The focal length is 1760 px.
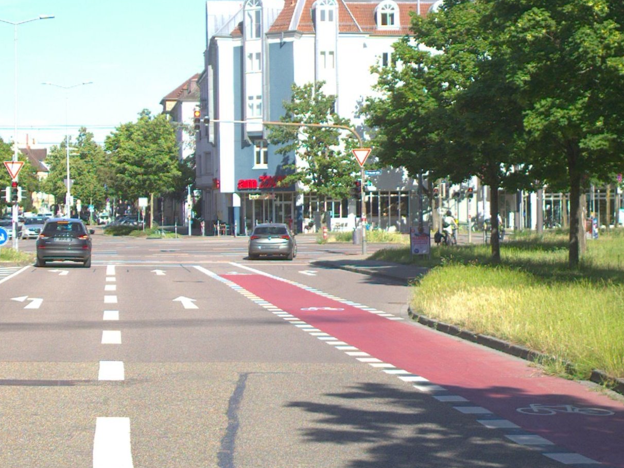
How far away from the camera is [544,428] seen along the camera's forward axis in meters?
13.3

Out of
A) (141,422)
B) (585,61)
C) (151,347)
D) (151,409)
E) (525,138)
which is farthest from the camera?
(525,138)

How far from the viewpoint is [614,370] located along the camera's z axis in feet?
57.4

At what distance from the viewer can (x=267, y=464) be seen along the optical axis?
11334 mm

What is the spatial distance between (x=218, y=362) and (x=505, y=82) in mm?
25613

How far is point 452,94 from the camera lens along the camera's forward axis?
52289 millimetres

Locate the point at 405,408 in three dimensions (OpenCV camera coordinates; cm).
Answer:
(78, 144, 1467)

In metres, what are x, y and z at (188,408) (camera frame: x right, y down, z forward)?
(-1.02, 1.43, 14.50)

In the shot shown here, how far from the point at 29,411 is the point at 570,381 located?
5.86 metres

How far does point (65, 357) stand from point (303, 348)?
3.53m

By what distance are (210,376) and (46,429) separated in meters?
4.52

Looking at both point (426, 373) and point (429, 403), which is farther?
point (426, 373)

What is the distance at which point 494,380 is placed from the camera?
57.2ft

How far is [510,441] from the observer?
492 inches

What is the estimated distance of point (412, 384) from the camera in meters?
16.8

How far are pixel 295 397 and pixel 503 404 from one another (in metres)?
1.82

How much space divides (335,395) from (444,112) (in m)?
35.6

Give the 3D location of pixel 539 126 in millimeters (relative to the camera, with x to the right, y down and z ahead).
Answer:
(5570, -2598, 43351)

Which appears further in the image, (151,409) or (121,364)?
(121,364)

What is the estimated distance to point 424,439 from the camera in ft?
41.3

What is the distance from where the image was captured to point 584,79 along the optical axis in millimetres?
38073

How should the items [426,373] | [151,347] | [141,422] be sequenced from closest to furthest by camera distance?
[141,422]
[426,373]
[151,347]

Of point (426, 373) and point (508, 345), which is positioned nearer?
point (426, 373)
